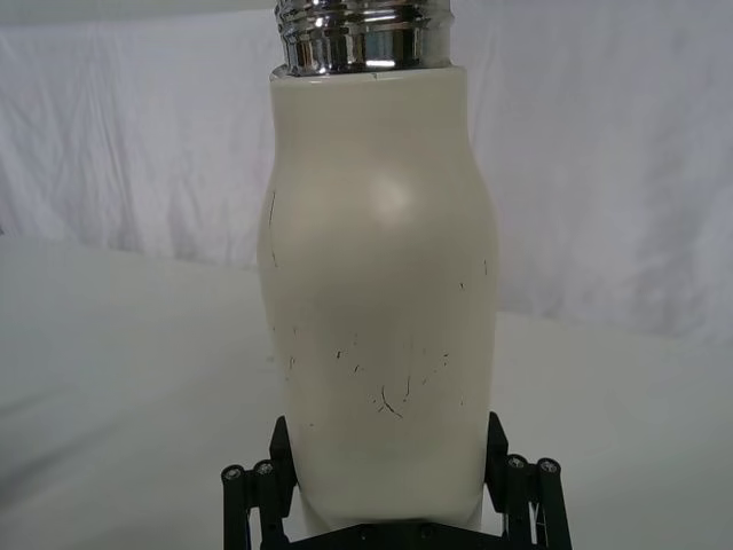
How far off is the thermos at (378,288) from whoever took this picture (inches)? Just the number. 4.3
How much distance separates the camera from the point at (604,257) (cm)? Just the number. 49.0
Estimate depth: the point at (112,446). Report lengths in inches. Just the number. 12.3
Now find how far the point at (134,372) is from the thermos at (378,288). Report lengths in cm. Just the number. 36.2
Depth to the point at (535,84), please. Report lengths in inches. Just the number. 17.7
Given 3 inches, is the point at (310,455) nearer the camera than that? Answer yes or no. no
